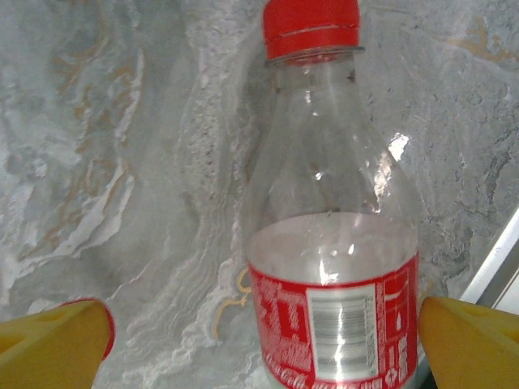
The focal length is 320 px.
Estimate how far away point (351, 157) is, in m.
0.139
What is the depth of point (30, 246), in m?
0.164
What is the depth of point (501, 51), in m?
0.127
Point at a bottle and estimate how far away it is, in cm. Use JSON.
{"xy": [325, 227], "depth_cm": 9.6}
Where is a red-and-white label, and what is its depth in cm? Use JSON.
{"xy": [337, 335], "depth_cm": 9.5}
